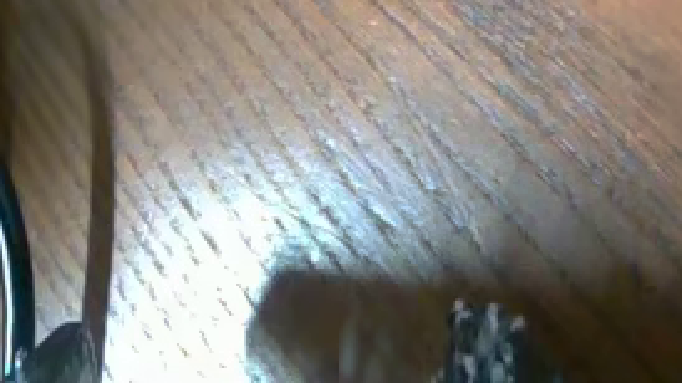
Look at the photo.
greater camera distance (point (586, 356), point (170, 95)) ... Point (170, 95)
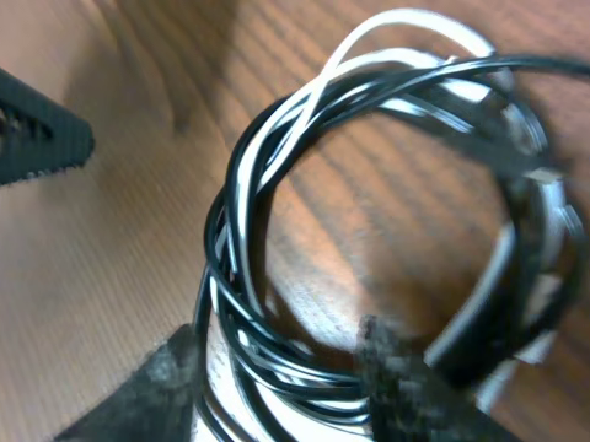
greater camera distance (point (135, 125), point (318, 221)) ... Point (135, 125)
